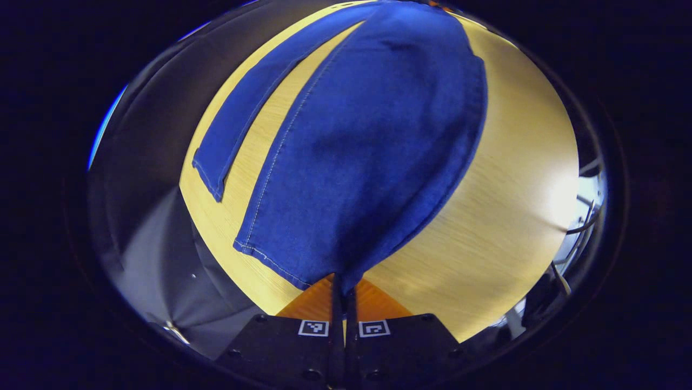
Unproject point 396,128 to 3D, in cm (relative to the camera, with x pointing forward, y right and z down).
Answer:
(11.8, 3.9, -6.0)

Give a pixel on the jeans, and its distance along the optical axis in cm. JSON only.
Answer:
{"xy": [373, 141], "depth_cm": 12.5}

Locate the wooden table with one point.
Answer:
(513,189)

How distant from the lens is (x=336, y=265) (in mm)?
135

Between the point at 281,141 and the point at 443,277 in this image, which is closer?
the point at 443,277

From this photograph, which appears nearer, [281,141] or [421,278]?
[421,278]

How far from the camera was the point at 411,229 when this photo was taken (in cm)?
11.2

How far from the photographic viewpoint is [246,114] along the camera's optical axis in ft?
0.64

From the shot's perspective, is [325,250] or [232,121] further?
[232,121]

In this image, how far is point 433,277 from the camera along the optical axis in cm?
10.8

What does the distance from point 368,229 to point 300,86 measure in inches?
7.74

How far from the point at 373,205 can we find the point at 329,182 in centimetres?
4.1

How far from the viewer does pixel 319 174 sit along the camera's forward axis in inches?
5.61

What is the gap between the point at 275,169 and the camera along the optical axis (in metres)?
0.16

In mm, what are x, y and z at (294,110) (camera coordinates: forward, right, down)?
(155, -52, -103)

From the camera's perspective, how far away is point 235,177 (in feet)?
0.66

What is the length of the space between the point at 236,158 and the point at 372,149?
0.621 feet

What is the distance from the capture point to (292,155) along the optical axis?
0.15 m

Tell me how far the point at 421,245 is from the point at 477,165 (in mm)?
79
